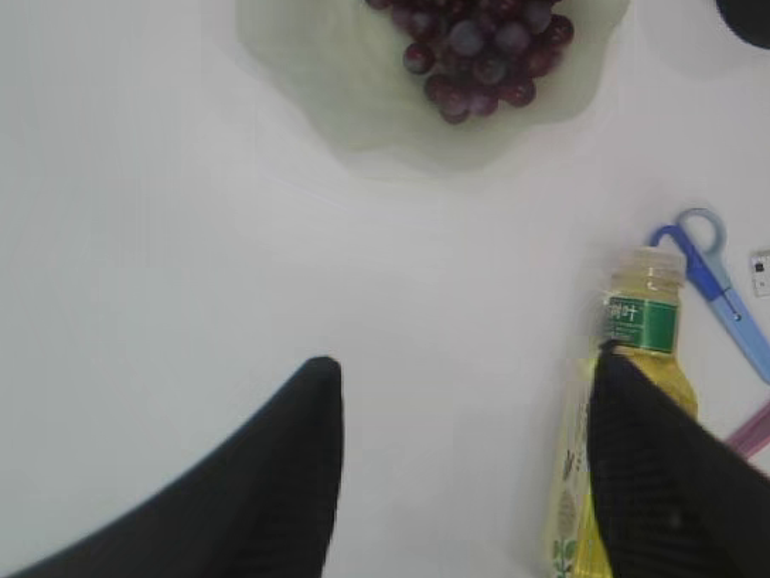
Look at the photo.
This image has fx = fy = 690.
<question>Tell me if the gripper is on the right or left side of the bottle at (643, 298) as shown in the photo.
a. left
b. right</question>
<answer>a</answer>
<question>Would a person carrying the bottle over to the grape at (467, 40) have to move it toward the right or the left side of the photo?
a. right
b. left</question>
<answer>b</answer>
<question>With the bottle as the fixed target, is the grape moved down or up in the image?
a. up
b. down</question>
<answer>b</answer>
